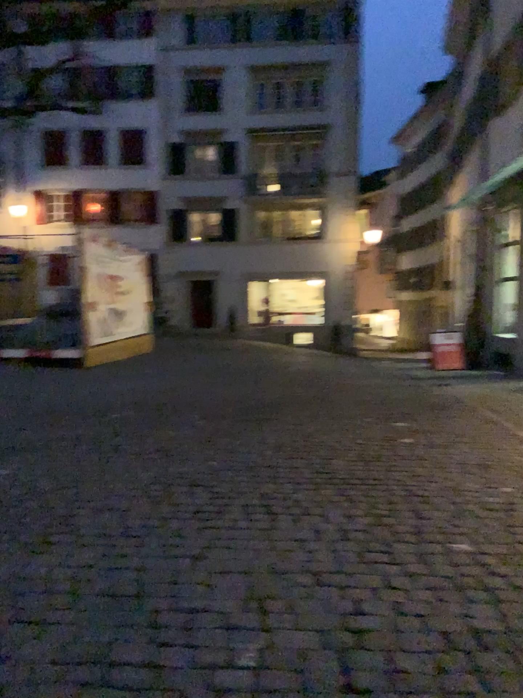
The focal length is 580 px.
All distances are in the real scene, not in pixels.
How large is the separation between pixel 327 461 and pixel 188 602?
2.44 meters

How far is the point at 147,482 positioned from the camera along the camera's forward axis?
412cm

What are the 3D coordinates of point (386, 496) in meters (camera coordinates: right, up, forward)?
(0.86, -1.05, 3.91)

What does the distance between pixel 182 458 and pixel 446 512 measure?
2.15 m

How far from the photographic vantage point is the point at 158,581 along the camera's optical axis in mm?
2688

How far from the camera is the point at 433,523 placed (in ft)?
11.3

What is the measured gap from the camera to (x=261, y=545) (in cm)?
311

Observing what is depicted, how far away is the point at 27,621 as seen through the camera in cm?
233

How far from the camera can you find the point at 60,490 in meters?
3.87

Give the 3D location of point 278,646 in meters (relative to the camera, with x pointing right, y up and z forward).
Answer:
(0.07, -1.16, 2.20)

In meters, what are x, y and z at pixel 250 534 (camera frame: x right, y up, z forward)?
(-0.06, -1.09, 3.25)

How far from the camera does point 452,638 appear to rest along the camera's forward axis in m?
2.27

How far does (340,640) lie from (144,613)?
812 millimetres

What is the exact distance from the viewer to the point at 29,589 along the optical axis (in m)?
2.58

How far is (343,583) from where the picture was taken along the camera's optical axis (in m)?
2.69
